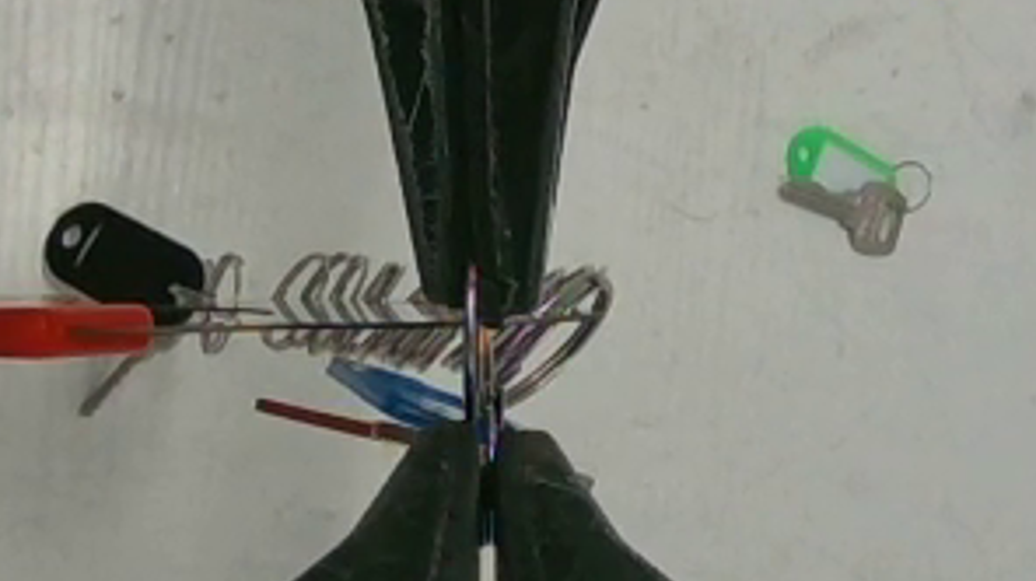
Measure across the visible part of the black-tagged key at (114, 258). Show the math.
True span ≈ 3.5 cm
Opposite edges: (51, 227), (176, 290)
Span in the image = √((176 − 51)² + (290 − 227)²) = 140 px
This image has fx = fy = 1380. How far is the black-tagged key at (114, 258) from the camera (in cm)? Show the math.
Depth = focal length × true span / span in the image = 1380 × 3.5 / 140 = 34.5 cm
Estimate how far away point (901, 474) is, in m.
0.486
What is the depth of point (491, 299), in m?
0.144
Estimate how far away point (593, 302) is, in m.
0.426
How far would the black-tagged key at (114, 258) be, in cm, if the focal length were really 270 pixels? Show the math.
Depth = focal length × true span / span in the image = 270 × 3.5 / 140 = 6.8 cm
